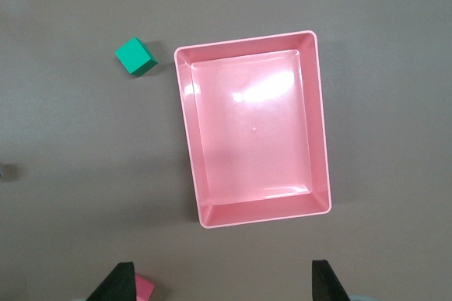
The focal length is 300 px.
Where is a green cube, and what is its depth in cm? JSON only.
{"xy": [134, 54], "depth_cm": 54.6}
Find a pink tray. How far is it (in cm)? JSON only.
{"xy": [251, 92], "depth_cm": 60.6}
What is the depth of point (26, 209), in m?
0.642
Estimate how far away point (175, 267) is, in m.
0.664
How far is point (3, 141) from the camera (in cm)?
61.9
